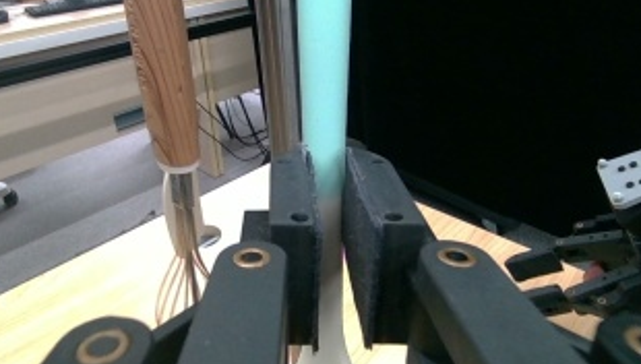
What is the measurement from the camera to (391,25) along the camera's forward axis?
127.0 centimetres

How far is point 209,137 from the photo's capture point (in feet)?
5.816

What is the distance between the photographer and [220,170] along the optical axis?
187.8 cm

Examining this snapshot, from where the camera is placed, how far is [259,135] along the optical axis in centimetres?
206.8

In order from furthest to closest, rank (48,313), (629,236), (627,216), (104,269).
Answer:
(104,269)
(48,313)
(629,236)
(627,216)

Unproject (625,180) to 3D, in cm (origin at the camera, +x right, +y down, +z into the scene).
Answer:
(20.2, -0.1, 31.7)

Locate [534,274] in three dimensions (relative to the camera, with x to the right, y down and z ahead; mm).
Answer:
(178, 77, 397)

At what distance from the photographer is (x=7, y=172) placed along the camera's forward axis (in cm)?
128.5

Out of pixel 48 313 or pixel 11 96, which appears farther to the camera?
pixel 11 96

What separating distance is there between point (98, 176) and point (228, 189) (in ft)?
4.830

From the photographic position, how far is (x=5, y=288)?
1.321 meters

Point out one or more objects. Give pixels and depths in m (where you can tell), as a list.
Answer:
- wooden-handled whisk (156, 46): 0.147 m
- teal utensil (323, 46)

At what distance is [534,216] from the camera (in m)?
1.212

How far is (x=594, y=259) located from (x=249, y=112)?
1.849 meters

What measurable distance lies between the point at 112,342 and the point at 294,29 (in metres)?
0.165

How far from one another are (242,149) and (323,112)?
1.954 meters

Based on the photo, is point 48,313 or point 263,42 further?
point 48,313

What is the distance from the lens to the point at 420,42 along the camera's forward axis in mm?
1230
